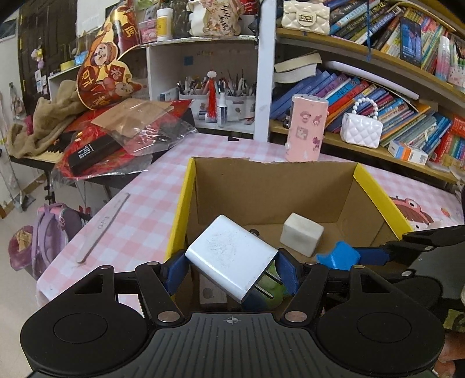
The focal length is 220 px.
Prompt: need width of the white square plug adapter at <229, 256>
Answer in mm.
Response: Approx. 49 mm

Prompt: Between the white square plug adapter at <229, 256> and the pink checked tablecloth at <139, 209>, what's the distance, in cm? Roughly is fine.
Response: Approx. 29 cm

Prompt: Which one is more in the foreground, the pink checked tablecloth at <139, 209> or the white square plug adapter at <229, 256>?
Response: The white square plug adapter

